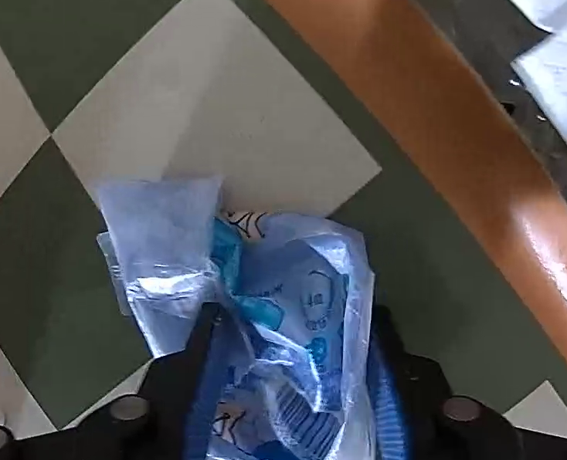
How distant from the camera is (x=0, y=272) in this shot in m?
0.16

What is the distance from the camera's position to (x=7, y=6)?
0.469 ft

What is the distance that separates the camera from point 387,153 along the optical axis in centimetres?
12.4

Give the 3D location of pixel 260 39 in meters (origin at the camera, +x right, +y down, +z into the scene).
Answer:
(-0.007, -0.054, 0.127)

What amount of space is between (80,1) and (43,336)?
0.12 metres

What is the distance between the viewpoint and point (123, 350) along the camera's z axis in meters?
0.15

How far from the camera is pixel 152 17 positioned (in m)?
0.13

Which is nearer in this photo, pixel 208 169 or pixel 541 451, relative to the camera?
pixel 541 451

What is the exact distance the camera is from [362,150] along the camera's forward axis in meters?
0.12

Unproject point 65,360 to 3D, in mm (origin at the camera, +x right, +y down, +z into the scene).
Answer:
(-76, 47, 151)

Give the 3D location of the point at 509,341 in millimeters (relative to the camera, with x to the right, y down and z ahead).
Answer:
(63, 32, 120)

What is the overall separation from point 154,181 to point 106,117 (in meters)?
0.03

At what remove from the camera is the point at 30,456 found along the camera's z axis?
2.62 inches

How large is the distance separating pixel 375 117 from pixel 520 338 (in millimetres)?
75

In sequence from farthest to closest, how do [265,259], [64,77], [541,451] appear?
[64,77], [265,259], [541,451]

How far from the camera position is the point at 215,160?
131 mm

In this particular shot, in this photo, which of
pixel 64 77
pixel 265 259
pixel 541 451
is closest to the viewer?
pixel 541 451

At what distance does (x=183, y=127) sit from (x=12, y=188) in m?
0.07

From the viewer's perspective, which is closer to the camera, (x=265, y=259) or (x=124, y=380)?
(x=265, y=259)

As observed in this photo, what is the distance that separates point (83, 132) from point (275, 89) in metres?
0.06

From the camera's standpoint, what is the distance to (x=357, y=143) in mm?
125

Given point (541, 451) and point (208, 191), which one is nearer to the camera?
point (541, 451)
